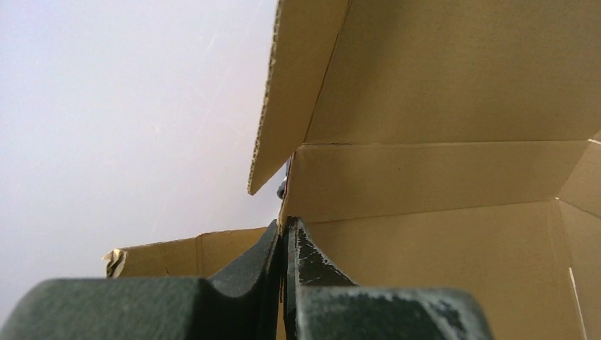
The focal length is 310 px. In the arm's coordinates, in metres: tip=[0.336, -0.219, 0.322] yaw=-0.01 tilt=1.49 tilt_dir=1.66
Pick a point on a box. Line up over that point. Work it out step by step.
Box: pixel (431, 116)
Going straight down, the gripper lands at: (419, 269)
Gap right in the picture ≈ 0.059 m
Gap up in the picture ≈ 0.065 m
Picture right, in the arm's axes = (cos(yaw), sin(yaw)) = (cos(-0.01), sin(-0.01)) = (1.000, -0.010)
Picture up, in the arm's axes = (-sin(yaw), cos(yaw)) = (0.010, 1.000)
Move = gap right × picture right + gap up × picture up = 0.059 × (1.000, -0.010) + 0.065 × (0.010, 1.000) = (0.060, 0.064) m
Target = tip + move = (0.336, -0.219) + (0.060, 0.064) = (0.396, -0.155) m
Distance to move = √(0.060² + 0.064²) = 0.088 m
Already lined up (within 0.02 m)? 0.088 ≥ 0.02, so no
